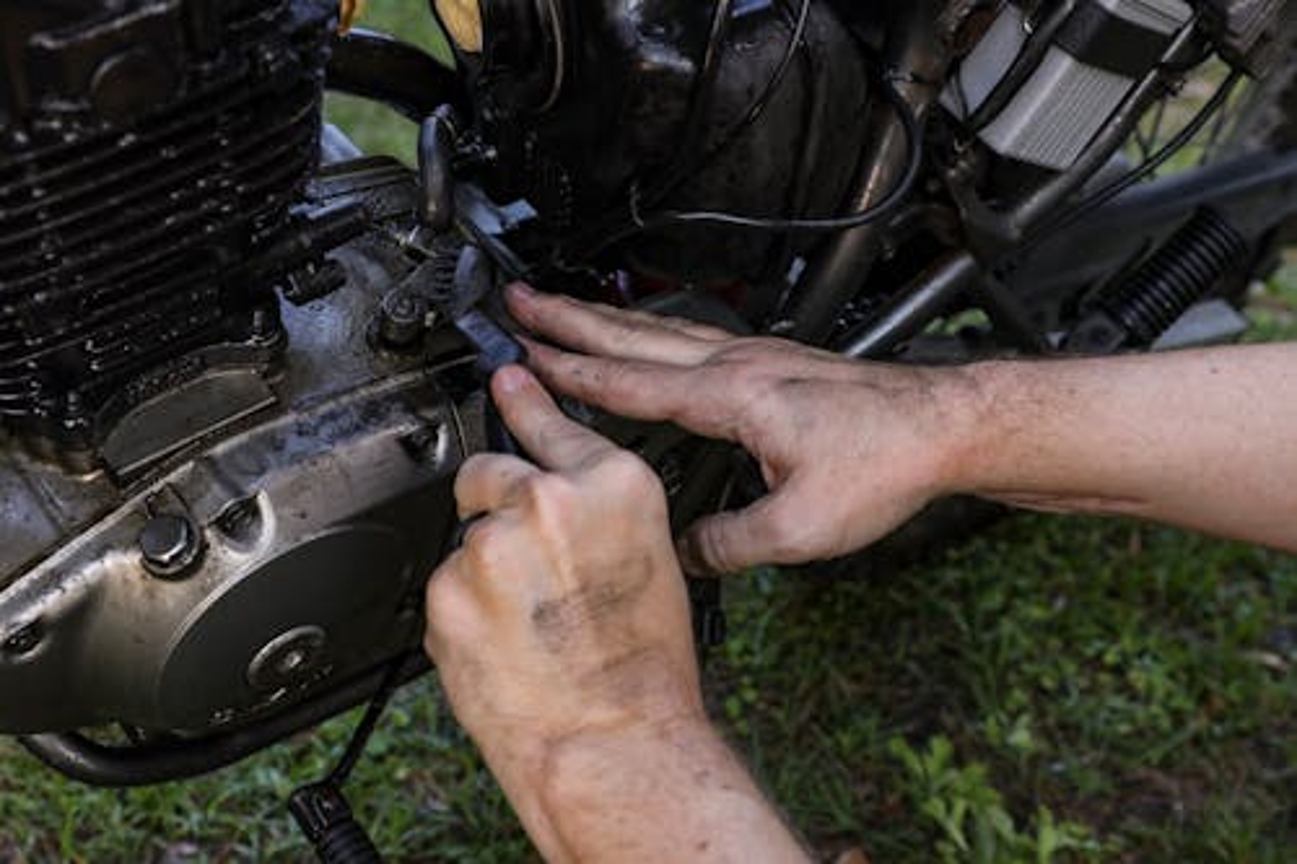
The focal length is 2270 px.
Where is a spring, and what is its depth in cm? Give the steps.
Pixel: (1173, 276)
Endpoints: (1121, 325), (1233, 227)
Span in the image = sqrt((1233 - 1121)^2 + (325 - 227)^2) = 149 px
True span ≈ 9.4 cm
Distance = focal length * true span / span in the image = 2270 * 9.4 / 149 = 143.2 cm
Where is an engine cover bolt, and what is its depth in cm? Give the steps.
Pixel: (286, 660)
Endpoints: (250, 683), (325, 636)
Span in the image = sqrt((325 - 250)^2 + (683 - 636)^2) = 89 px
True span ≈ 4.3 cm
Distance = focal length * true span / span in the image = 2270 * 4.3 / 89 = 109.7 cm
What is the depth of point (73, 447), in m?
1.042
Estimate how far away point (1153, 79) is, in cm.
120.3
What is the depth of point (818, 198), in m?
1.173
